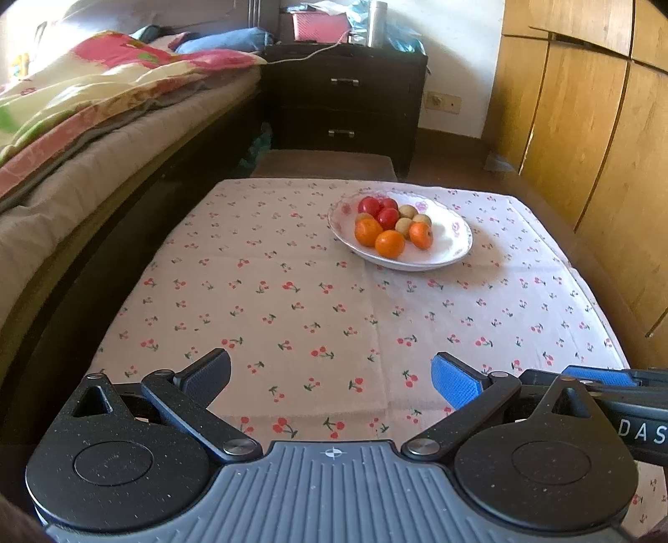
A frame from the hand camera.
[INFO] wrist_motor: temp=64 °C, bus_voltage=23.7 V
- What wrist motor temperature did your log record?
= 64 °C
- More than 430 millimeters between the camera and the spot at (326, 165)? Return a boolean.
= true
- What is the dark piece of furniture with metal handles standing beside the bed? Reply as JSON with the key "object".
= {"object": "nightstand with drawers"}
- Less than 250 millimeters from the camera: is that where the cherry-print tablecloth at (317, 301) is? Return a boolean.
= false
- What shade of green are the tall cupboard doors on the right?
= They aren't green; they're light brown wood.
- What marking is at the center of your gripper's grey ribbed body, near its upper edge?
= A small white star-like mark
